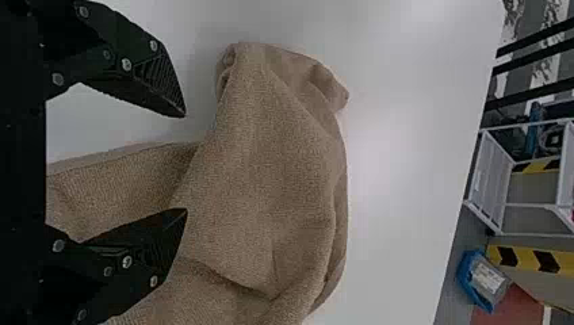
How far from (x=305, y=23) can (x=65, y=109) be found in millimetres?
254

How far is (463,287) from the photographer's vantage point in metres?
1.690

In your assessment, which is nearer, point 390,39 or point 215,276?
point 215,276

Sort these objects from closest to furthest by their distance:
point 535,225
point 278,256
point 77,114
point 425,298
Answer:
point 77,114, point 278,256, point 425,298, point 535,225

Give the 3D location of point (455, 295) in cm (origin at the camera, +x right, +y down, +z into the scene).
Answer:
(93.9, 77.1, 166.7)

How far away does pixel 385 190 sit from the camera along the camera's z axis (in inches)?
14.65

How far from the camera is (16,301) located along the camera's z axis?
0.313 ft

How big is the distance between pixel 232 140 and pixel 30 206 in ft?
0.531

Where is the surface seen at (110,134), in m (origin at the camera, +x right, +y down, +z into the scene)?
(-0.146, -0.021, 0.235)

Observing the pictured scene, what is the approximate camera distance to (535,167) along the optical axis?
190.7 centimetres

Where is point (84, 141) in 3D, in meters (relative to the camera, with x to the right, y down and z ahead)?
(-0.160, -0.015, 0.226)

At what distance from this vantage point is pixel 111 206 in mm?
229

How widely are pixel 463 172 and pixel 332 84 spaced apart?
277mm

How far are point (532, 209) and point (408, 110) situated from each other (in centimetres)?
191.2

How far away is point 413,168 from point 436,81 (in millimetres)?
152

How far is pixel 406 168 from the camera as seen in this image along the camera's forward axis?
1.299 feet

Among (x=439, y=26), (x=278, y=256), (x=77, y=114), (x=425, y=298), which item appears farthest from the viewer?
(x=439, y=26)

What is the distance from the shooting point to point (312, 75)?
32.5 centimetres

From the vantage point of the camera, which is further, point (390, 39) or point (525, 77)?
point (525, 77)

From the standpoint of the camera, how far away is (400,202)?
15.07 inches

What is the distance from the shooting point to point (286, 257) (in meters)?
0.273

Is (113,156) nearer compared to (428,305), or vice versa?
(113,156)

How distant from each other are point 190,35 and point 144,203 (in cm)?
15.8
